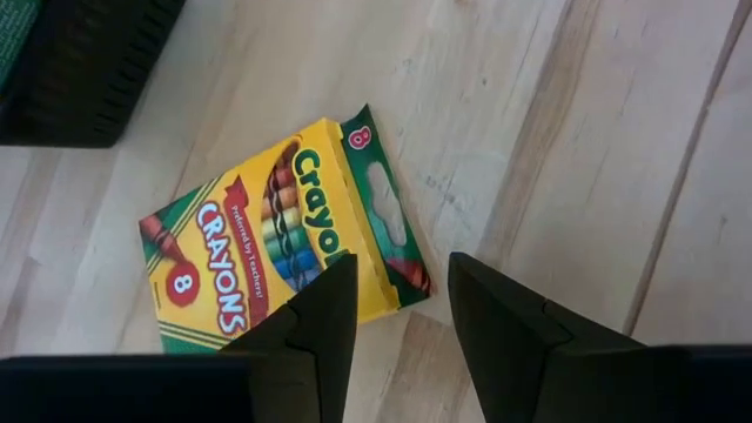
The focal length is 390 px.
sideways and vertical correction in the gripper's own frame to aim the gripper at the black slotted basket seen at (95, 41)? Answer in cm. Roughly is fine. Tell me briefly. It's 12 centimetres left and 7 centimetres up.
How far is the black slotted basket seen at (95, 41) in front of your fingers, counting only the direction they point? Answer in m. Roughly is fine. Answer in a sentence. Only counting the approach direction, the black slotted basket seen at (95, 41) is forward of the fingertip plane by 0.07 metres.
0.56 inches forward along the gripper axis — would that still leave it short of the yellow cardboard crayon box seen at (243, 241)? Yes.
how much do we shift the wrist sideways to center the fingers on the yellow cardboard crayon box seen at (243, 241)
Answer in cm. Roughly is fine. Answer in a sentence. The TCP must translate sideways to align with the yellow cardboard crayon box seen at (243, 241), by 6 centimetres left.
